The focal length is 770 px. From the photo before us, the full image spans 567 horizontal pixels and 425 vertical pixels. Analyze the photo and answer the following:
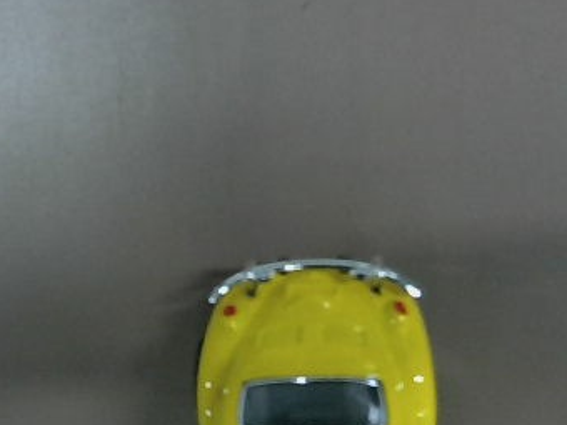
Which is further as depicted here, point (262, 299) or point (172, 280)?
point (172, 280)

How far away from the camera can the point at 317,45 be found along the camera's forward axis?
16.5 cm

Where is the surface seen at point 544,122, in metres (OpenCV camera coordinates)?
(0.054, -0.019, 0.165)

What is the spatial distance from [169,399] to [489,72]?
0.10 metres

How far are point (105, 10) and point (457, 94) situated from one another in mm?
76

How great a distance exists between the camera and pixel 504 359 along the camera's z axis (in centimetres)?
17.1

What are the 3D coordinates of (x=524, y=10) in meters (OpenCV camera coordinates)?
(0.049, -0.041, 0.163)

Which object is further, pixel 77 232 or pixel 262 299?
pixel 77 232

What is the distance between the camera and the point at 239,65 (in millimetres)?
166

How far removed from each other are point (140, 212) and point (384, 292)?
5.8 centimetres

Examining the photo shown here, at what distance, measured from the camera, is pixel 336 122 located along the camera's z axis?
0.17 metres

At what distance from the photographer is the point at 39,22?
167 mm

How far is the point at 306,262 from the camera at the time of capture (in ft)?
0.53

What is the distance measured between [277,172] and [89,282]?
0.163 feet

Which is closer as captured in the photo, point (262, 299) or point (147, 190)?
point (262, 299)

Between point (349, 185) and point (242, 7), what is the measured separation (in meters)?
0.04

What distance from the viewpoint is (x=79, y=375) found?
0.18m

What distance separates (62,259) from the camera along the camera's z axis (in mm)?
173

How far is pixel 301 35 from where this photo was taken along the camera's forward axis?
165 mm

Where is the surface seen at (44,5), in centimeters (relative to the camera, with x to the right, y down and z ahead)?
(-5.1, -4.4, 16.7)

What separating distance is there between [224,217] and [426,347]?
0.05 meters
